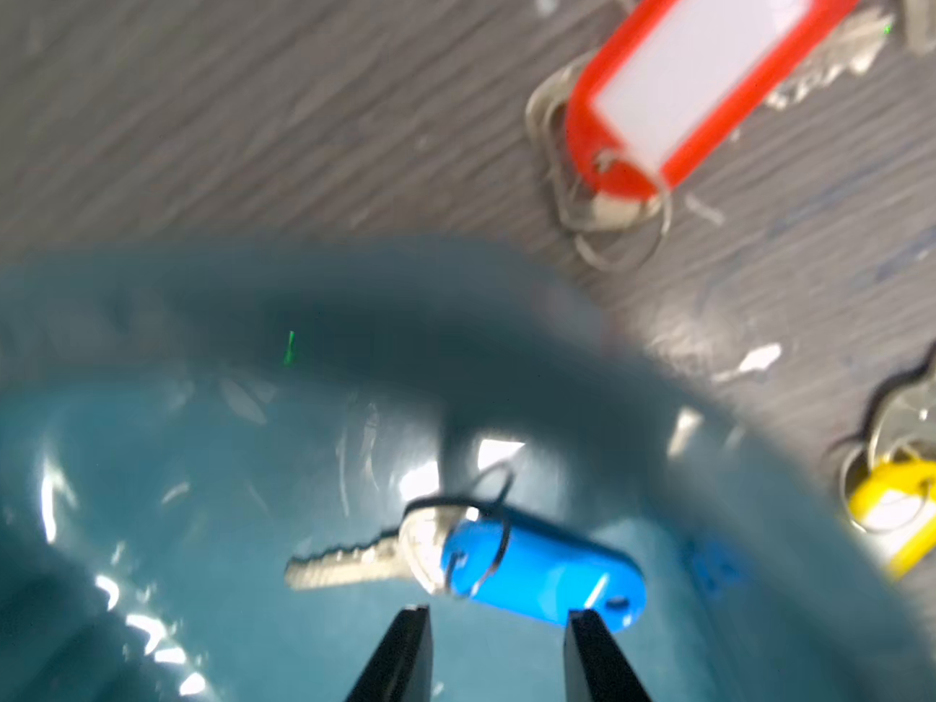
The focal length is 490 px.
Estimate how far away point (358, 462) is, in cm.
10.8
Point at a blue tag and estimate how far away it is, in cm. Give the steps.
Position in the image: (558, 575)
Opposite edges: (446, 540), (644, 604)
Span in pixels = sqrt((644 - 446)^2 + (604 - 540)^2) = 208 px
Real span ≈ 4.9 cm
Distance = focal length * real span / span in pixels = 490 * 4.9 / 208 = 11.5 cm
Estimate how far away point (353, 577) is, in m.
0.121
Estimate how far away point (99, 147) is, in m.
0.085
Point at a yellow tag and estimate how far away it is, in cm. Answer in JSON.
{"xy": [909, 503], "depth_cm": 9.6}
